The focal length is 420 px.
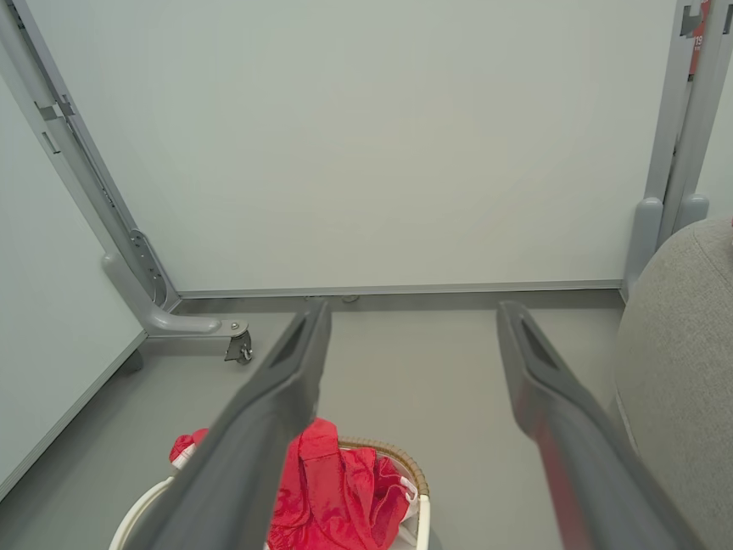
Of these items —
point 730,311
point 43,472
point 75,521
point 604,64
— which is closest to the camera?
point 730,311

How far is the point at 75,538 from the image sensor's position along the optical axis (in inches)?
23.70

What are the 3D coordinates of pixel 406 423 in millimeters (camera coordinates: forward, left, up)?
(643, -64, -232)

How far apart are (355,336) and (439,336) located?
16.9 centimetres

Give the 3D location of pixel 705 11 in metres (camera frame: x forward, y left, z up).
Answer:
(0.491, -0.438, 0.343)

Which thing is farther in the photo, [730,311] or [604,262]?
[604,262]

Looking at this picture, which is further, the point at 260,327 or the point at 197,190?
the point at 260,327

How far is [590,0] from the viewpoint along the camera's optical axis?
51.1cm

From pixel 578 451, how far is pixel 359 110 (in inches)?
25.86

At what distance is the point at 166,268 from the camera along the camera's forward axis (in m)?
0.93

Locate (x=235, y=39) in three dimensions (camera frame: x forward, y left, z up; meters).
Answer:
(0.637, 0.196, 0.355)

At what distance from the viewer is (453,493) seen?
53.9 cm

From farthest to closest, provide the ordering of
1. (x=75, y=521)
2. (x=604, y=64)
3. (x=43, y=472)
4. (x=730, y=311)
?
(x=43, y=472) > (x=75, y=521) > (x=604, y=64) > (x=730, y=311)

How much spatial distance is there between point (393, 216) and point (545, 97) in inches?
12.09

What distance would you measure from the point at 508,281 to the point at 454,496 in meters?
0.39

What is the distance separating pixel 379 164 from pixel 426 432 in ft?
1.43

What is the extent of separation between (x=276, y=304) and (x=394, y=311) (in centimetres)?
27.4

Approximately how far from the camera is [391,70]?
2.010 feet

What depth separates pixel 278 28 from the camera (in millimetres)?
614

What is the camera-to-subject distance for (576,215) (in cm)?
66.7

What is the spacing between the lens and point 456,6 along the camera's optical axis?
21.68 inches

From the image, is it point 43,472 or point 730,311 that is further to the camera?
point 43,472

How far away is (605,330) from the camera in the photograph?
27.93 inches
